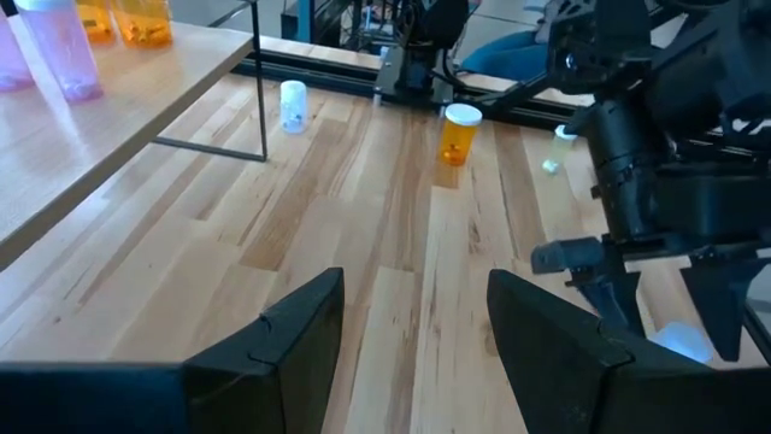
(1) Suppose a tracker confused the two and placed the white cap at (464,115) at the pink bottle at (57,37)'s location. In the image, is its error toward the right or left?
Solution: left
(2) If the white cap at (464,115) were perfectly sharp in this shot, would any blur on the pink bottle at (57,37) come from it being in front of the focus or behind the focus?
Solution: in front of the focus
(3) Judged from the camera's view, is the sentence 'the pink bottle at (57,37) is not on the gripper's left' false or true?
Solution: false
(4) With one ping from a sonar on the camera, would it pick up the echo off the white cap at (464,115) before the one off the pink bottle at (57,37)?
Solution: no
